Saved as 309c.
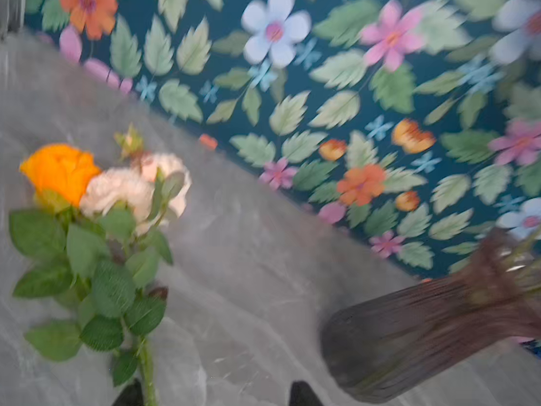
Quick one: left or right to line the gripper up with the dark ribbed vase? Right.
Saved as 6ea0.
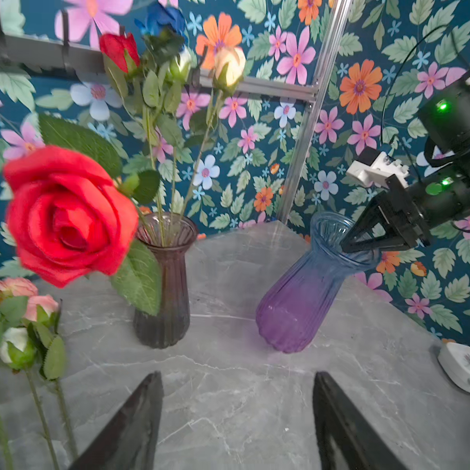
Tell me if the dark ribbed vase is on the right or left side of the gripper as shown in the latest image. Left.
